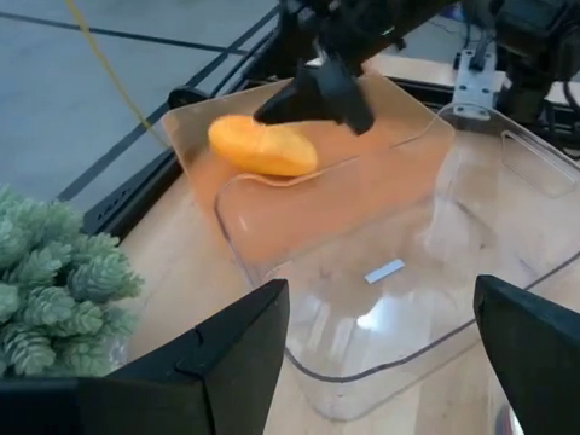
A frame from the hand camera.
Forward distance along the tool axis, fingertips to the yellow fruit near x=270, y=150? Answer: 0.251 metres.
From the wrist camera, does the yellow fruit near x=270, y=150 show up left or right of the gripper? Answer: Left.
